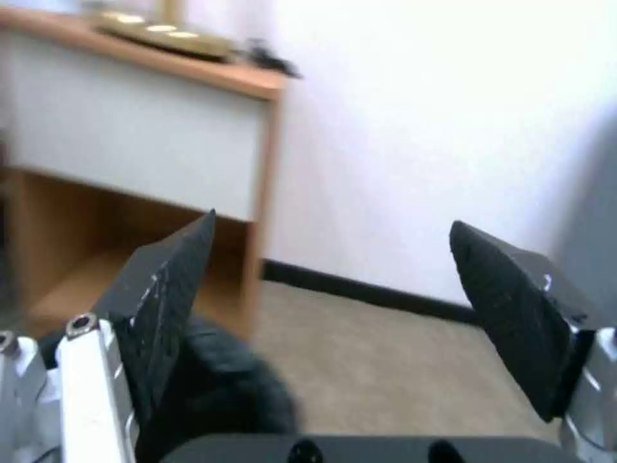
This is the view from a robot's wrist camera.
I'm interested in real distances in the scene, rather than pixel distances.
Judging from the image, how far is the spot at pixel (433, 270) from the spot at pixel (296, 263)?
The distance is about 40.9 cm.
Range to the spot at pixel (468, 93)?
Estimated at 77.8 cm.
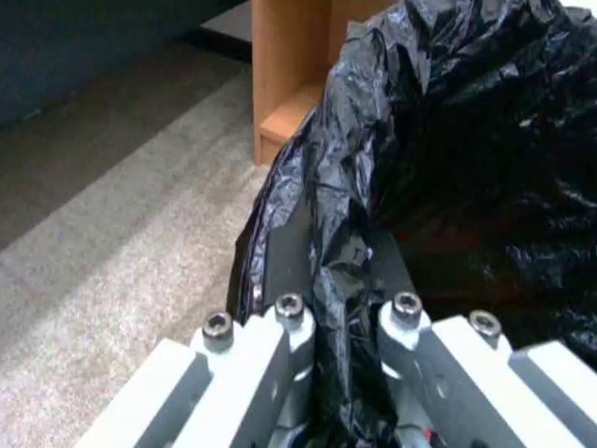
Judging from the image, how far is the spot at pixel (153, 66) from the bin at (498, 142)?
The distance is about 100.5 cm.
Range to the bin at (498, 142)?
Estimated at 17.5 cm.
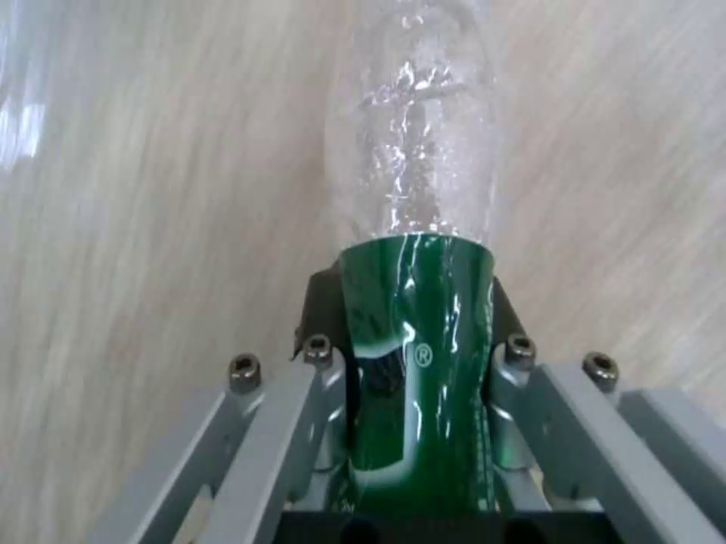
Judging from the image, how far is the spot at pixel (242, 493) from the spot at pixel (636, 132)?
The distance is about 27.2 cm.
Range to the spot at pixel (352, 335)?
Estimated at 9.9 cm.
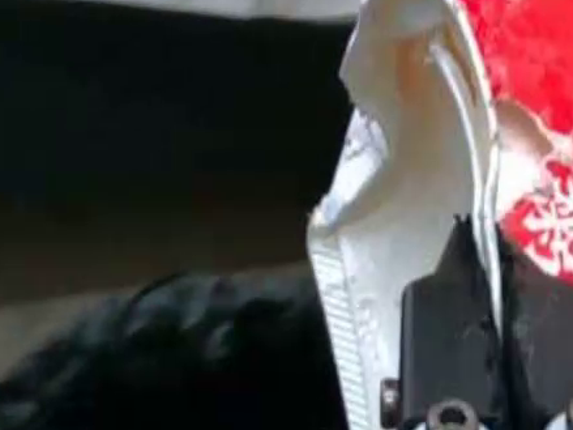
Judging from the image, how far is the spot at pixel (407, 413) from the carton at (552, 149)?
The distance is about 7.6 cm.
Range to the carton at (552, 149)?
Estimated at 14.5 cm.
